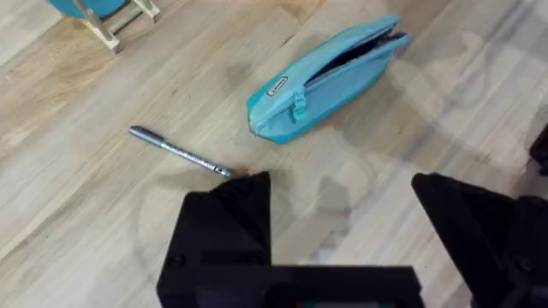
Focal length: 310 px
Pixel (294, 170) lies at a distance from the silver pen at (179, 153) of about 15.4 cm.
Pixel (300, 91) lies at a distance from pixel (426, 155) of about 23.7 cm.
Pixel (173, 187) lies at a distance from pixel (355, 177) of about 24.7 cm.
Pixel (540, 93) lies at a distance from pixel (147, 36) of about 60.5 cm.
The silver pen at (179, 153) lies at roughly 40.2 cm from the camera.
Pixel (147, 36) sits 42.5 cm from the camera.
